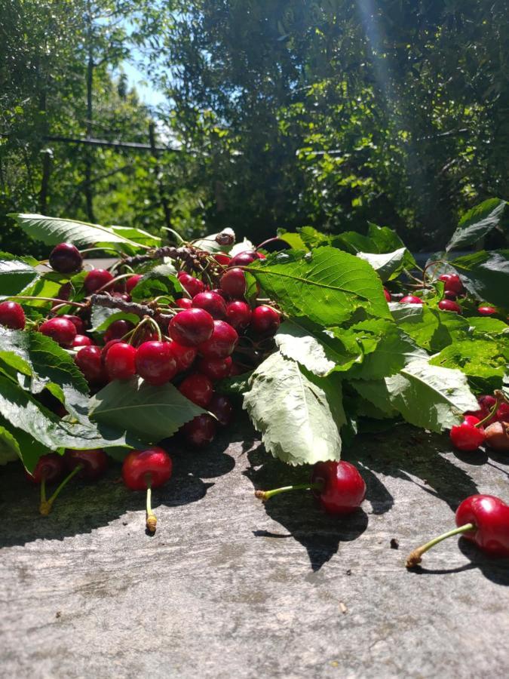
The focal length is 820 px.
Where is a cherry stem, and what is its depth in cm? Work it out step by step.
Location: (431, 543)
Opposite edges: (405, 563), (474, 523)
Span in the image = √((474 − 405)² + (563 − 523)²) = 80 px
Physical span ≈ 2.9 cm
Depth = focal length × physical span ÷ span in the image = 820 × 2.9 ÷ 80 = 29.7 cm
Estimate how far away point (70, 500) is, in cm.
35.8
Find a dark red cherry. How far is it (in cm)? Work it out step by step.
Location: (146, 468)
Opposite edges: (122, 477), (170, 460)
Span in the image = √((170 − 122)² + (477 − 460)²) = 51 px
Physical span ≈ 2.2 cm
Depth = focal length × physical span ÷ span in the image = 820 × 2.2 ÷ 51 = 35.4 cm
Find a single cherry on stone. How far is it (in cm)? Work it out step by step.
Location: (330, 487)
Opposite edges: (256, 491), (365, 486)
Span in the image = √((365 − 256)² + (491 − 486)²) = 109 px
Physical span ≈ 4.5 cm
Depth = focal length × physical span ÷ span in the image = 820 × 4.5 ÷ 109 = 33.9 cm
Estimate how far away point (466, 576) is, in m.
0.296
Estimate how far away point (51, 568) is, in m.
0.308
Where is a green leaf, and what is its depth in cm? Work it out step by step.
Location: (320, 284)
Opposite edges: (248, 269), (384, 298)
Span in the image = √((384 − 248)² + (298 − 269)²) = 139 px
Physical span ≈ 7.1 cm
Depth = focal length × physical span ÷ span in the image = 820 × 7.1 ÷ 139 = 41.9 cm
